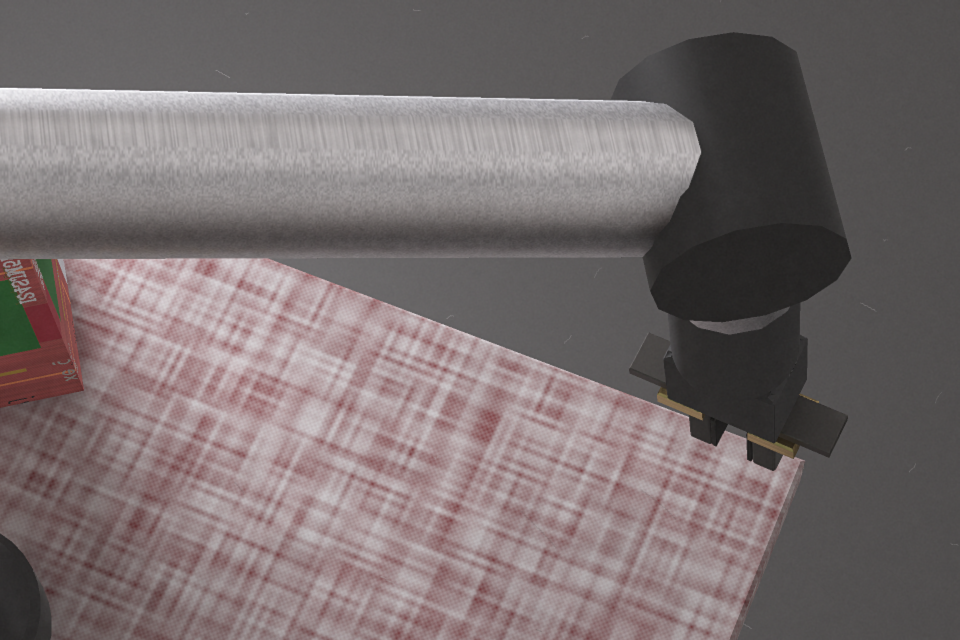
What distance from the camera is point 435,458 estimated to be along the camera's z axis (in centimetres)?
112.0

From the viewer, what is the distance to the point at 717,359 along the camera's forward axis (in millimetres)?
892

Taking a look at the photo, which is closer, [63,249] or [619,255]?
[63,249]

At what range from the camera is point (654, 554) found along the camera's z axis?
3.594 ft

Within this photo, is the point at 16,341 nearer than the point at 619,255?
No

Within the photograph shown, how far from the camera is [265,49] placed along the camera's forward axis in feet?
6.786

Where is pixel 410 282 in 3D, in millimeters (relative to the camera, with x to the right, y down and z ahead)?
(-58, -31, 1962)

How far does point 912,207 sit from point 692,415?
3.405ft

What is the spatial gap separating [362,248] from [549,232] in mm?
63

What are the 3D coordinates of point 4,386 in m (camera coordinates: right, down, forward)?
(-0.227, 0.032, 1.117)

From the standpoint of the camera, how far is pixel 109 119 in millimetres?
723

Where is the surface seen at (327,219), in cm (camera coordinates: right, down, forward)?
(-4.9, -3.2, 74.5)

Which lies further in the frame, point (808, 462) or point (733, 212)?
point (808, 462)

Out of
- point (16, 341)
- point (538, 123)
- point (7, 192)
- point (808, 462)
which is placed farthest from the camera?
point (808, 462)

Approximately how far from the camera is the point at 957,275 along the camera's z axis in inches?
76.92

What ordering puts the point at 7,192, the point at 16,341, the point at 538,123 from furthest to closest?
1. the point at 16,341
2. the point at 538,123
3. the point at 7,192

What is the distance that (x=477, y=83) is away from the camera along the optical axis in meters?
2.048

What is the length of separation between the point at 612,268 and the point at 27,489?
0.916 meters

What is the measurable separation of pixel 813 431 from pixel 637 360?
8.0 centimetres

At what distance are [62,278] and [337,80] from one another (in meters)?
0.930

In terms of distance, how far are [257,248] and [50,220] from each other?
69 millimetres

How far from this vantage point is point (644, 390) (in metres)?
1.913

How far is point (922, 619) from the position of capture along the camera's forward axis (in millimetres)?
1821
